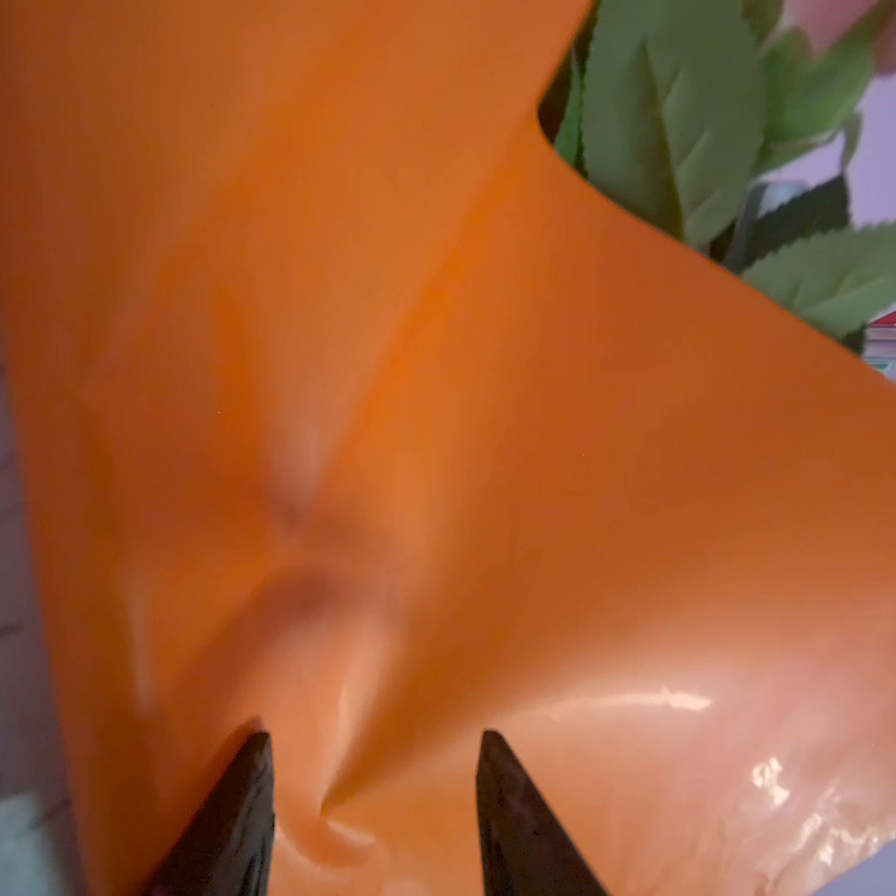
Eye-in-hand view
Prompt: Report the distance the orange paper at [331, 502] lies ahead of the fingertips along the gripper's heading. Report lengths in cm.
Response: 2.2cm.

